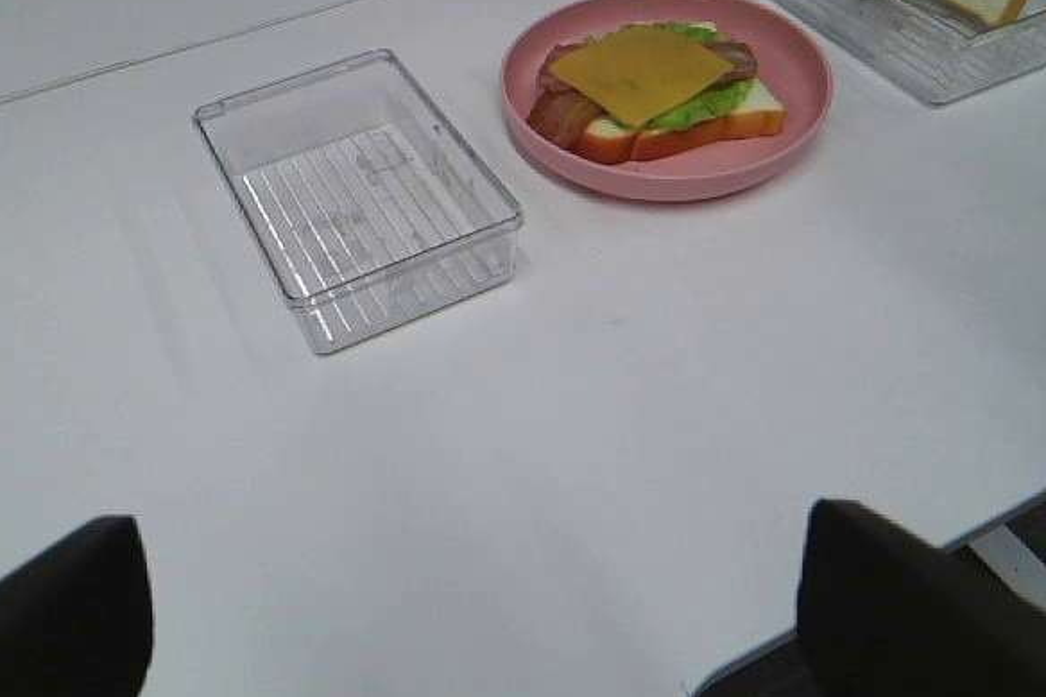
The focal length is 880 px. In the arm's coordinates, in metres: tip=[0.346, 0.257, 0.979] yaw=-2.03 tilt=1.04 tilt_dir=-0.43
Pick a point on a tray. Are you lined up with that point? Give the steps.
Tray: pixel (378, 219)
Spot straight below the gripper: below the image
Offset right in the image ≈ -0.063 m
Offset up in the image ≈ 0.342 m
Image right, in the arm's axes = (cos(yaw), sin(yaw)) = (cos(-2.03), sin(-2.03)) = (-0.443, -0.896)
Image up, in the arm's axes = (-sin(yaw), cos(yaw)) = (0.896, -0.443)
Move = offset right × image right + offset up × image up = -0.063 × (-0.443, -0.896) + 0.342 × (0.896, -0.443) = (0.334, -0.095) m
Goal = tip + move = (0.346, 0.257) + (0.334, -0.095) = (0.680, 0.162) m
Distance to move = √(0.334² + (-0.095)²) = 0.347 m
Lined up (within 0.02 m)? 0.347 ≥ 0.02, so no
